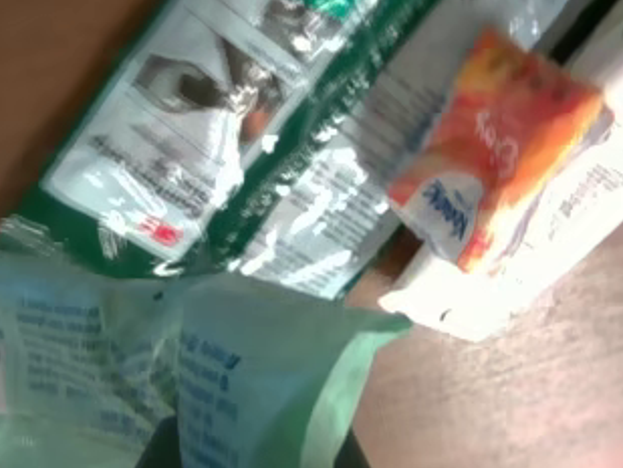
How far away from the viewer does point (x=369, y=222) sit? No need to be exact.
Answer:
28 centimetres.
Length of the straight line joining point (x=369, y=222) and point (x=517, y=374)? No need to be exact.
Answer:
12 centimetres.
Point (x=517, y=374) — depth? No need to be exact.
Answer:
34 centimetres.
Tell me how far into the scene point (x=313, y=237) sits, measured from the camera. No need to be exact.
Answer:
27 centimetres.
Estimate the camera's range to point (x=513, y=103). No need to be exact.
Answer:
22 centimetres.
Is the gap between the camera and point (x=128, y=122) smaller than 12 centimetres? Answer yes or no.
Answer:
No.
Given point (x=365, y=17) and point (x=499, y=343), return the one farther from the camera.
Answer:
Point (x=499, y=343).
